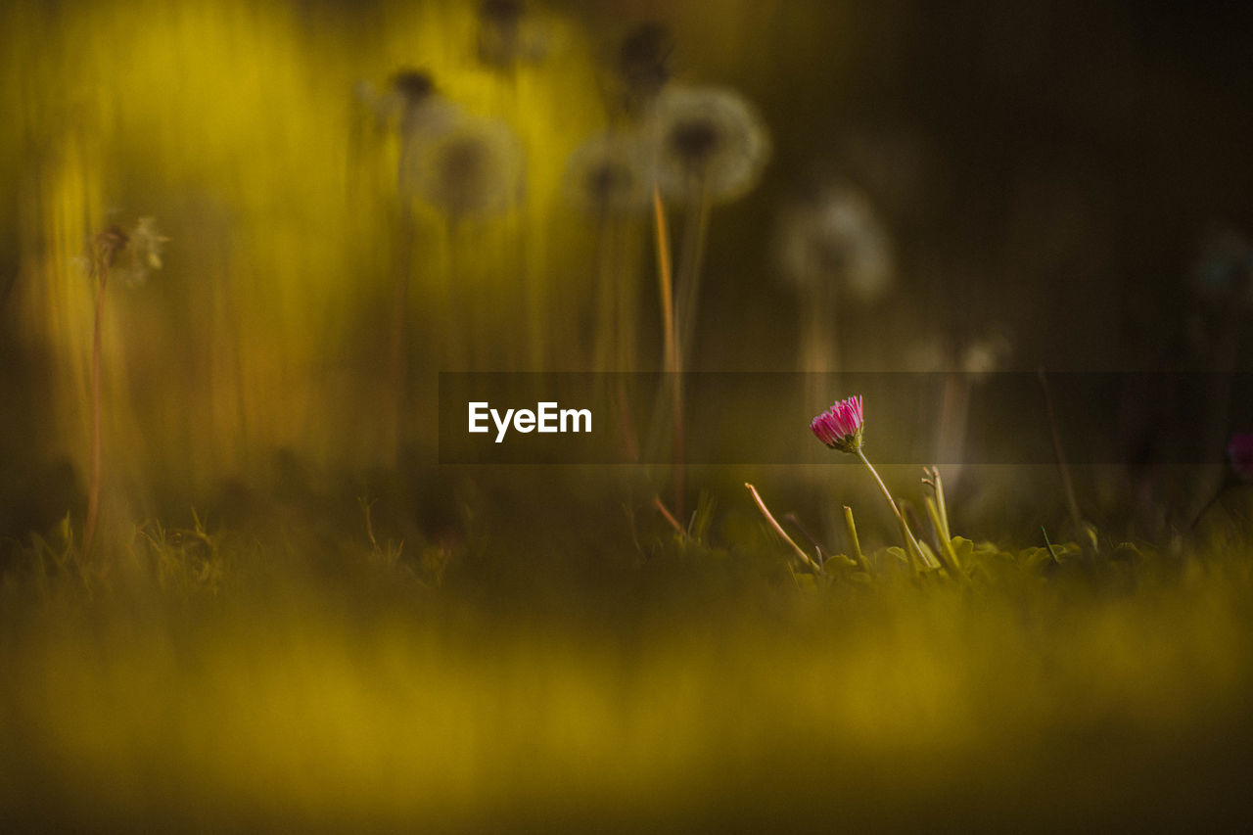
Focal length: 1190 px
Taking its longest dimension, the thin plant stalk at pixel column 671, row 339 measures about 11.3 cm.
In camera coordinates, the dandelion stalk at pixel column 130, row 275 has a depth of 39.9 cm.
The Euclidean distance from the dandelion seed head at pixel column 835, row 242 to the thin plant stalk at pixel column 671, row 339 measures 6.7 cm.
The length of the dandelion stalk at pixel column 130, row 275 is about 11.5 cm.
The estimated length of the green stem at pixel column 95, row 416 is 9.8 cm.
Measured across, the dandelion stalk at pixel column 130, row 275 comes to 0.3 cm.
